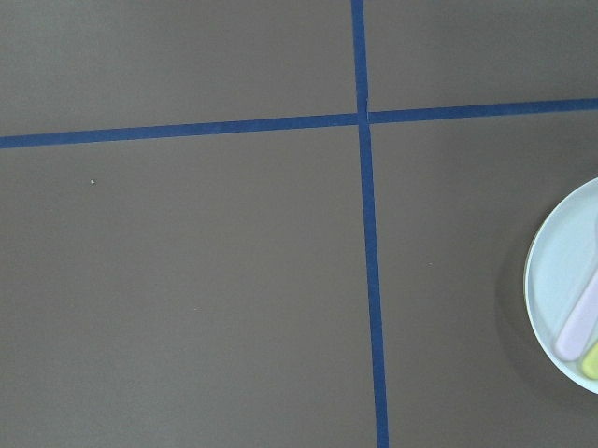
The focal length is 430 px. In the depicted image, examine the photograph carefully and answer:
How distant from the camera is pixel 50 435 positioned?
37.2 centimetres

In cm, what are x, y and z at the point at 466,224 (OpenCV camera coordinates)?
(13.9, -0.2, 36.1)

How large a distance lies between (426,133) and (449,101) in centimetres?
3.2

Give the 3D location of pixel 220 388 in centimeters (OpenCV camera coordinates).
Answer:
(-6.6, 13.7, 36.8)

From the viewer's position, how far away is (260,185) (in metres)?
0.364

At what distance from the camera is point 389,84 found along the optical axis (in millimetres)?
360

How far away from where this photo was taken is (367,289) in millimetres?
364

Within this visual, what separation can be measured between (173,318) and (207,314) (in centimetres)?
3.0

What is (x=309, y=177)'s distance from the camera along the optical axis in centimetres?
36.3

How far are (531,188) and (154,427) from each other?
0.375 m

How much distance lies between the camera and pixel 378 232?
36.3 cm

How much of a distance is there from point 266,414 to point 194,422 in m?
0.062

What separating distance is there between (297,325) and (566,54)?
31.6 centimetres

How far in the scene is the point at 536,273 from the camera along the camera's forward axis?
0.356 meters

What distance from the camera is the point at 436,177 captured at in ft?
1.184

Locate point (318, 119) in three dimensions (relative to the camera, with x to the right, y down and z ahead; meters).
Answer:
(0.016, -0.089, 0.362)

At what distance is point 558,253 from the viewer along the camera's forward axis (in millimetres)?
356

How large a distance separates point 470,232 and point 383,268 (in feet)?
0.255
